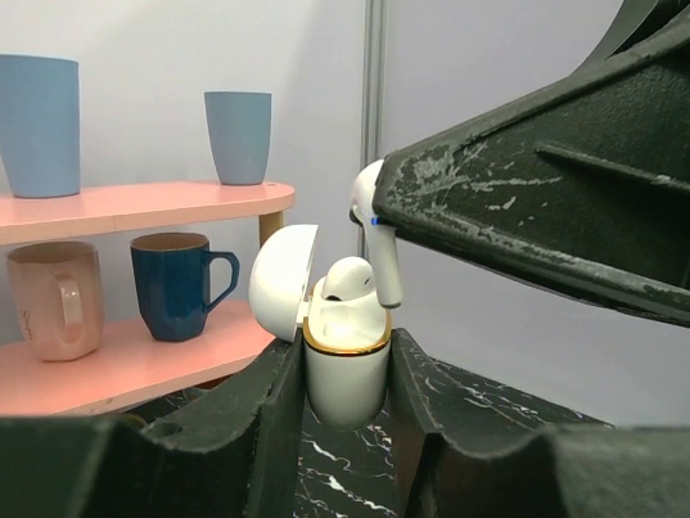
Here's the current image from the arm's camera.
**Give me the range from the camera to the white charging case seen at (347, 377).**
4.7 in

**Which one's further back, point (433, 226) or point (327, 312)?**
Point (327, 312)

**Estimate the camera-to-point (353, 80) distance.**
38.8 in

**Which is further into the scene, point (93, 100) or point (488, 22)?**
Point (488, 22)

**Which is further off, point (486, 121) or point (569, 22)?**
Point (569, 22)

